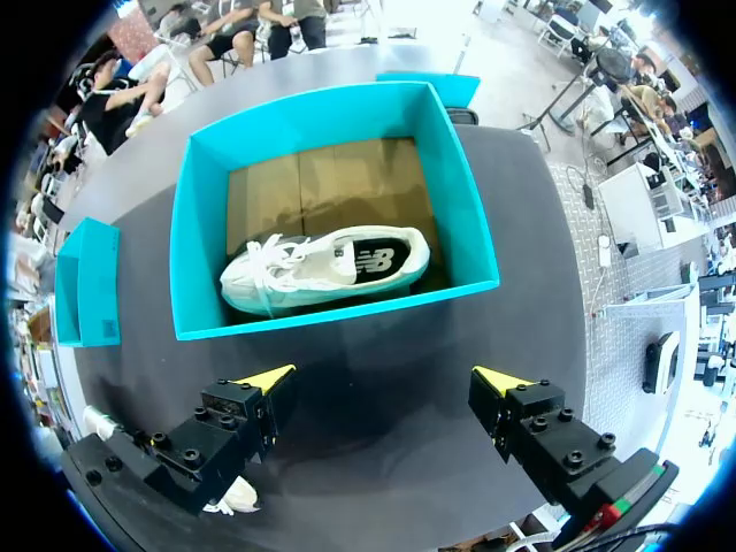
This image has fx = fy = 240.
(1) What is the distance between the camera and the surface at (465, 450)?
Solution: about 0.343 m
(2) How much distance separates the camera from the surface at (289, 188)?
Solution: about 0.363 m
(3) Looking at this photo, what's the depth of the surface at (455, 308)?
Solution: about 0.366 m
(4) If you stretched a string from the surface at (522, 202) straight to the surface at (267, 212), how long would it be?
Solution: about 0.467 m
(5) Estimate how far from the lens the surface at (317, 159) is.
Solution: about 0.371 m
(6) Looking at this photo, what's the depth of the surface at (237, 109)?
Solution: about 0.393 m
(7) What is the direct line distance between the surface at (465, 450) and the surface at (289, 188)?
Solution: about 0.554 m
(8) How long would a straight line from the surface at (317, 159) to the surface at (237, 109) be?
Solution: about 0.319 m
